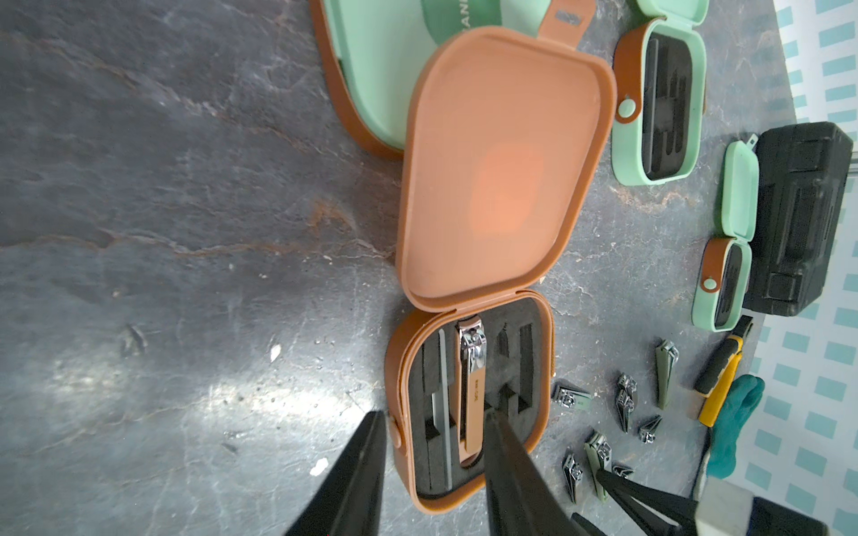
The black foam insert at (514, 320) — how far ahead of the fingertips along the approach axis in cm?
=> 8.3 cm.
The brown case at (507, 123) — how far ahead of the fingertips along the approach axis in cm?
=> 5.7 cm.
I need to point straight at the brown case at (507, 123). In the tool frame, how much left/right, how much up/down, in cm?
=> Right: 2.8 cm, up: 8.0 cm.
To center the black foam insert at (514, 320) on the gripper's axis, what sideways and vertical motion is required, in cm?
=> Right: 4.9 cm, down: 2.3 cm.
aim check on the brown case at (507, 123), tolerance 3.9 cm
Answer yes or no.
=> No.
